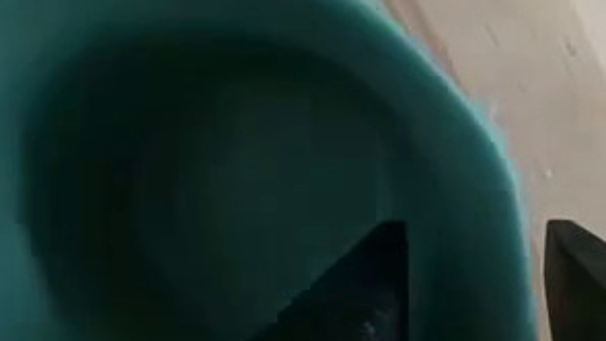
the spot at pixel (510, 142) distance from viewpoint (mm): 167
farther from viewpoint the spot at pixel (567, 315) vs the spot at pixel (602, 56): spot at pixel (602, 56)
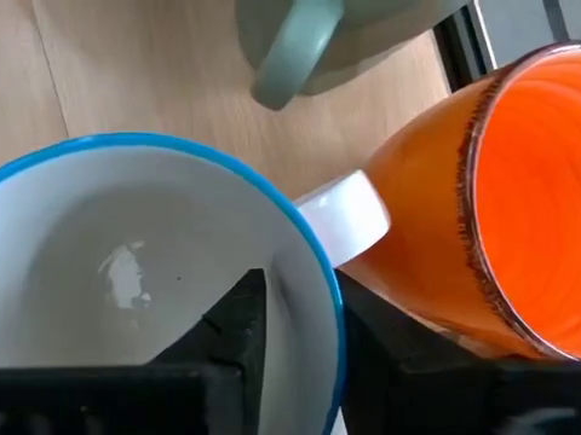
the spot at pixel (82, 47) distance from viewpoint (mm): 169
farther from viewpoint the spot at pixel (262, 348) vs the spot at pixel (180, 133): spot at pixel (180, 133)
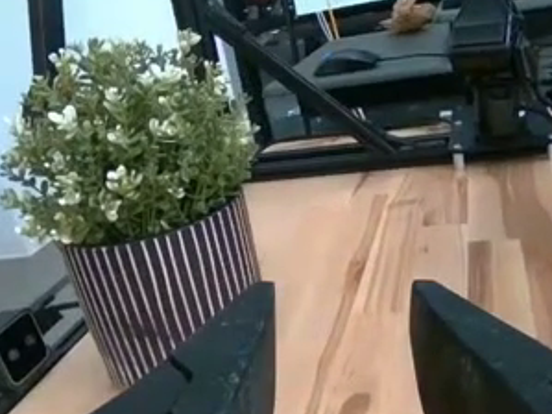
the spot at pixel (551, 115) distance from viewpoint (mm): 706
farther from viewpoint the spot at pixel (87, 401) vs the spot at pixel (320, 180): spot at pixel (320, 180)
